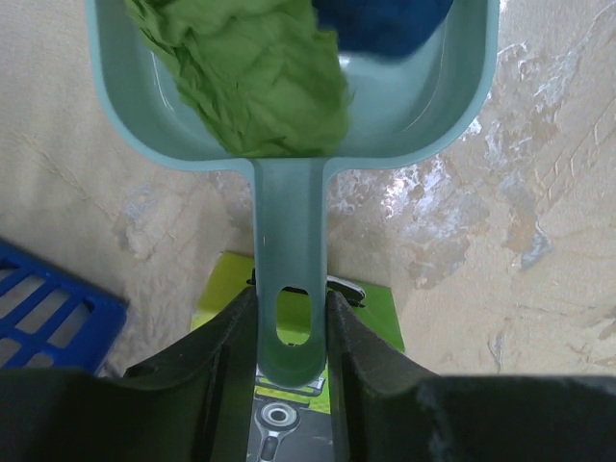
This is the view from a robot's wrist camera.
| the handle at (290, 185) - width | 1.0 in |
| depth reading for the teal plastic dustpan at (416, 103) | 6.0 in |
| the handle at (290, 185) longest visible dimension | 3.3 in |
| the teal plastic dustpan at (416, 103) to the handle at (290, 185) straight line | 2.5 in |
